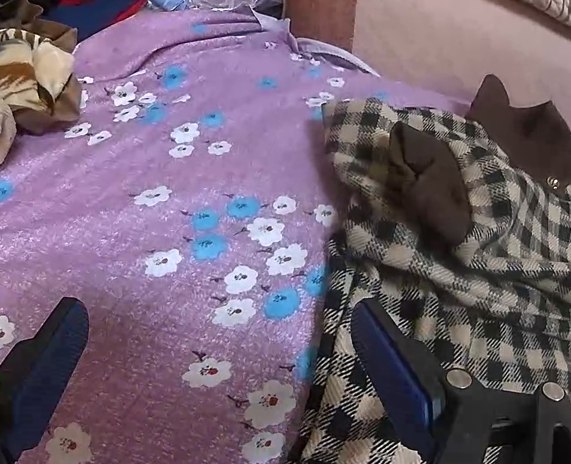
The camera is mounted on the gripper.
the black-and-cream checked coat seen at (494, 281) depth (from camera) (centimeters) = 19.6
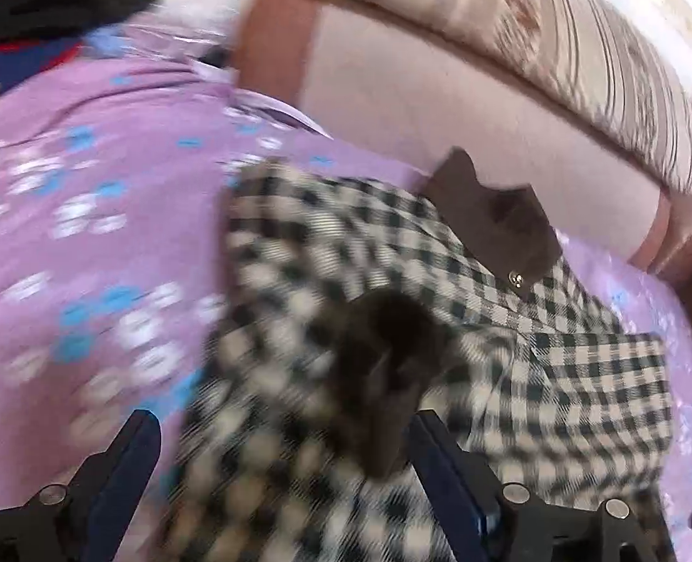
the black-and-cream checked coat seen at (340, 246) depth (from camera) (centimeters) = 21.2
